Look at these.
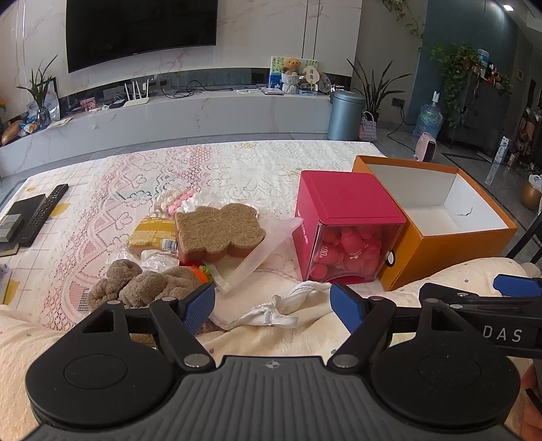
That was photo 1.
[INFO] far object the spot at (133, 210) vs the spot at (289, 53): The spot at (289, 53).
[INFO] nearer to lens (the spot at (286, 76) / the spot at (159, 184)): The spot at (159, 184).
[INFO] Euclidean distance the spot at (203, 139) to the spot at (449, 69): 2.5 metres.
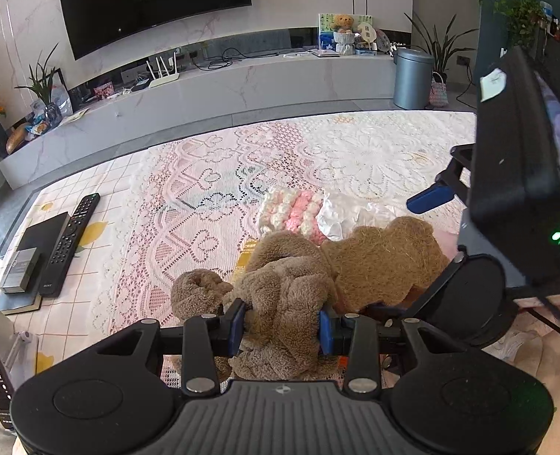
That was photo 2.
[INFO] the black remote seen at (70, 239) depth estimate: 0.4 metres.
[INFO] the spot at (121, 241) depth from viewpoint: 0.4 metres.
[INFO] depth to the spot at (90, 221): 0.4 metres.
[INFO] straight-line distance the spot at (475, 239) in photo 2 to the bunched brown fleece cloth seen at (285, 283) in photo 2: 0.1 metres.
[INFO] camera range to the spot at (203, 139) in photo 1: 1.7 metres.
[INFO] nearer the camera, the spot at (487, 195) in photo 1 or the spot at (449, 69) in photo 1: The spot at (487, 195) in photo 1.
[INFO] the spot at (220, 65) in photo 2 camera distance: 1.5 metres.
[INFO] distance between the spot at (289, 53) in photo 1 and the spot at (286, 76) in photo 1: 0.2 metres.
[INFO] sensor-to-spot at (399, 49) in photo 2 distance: 1.4 metres.
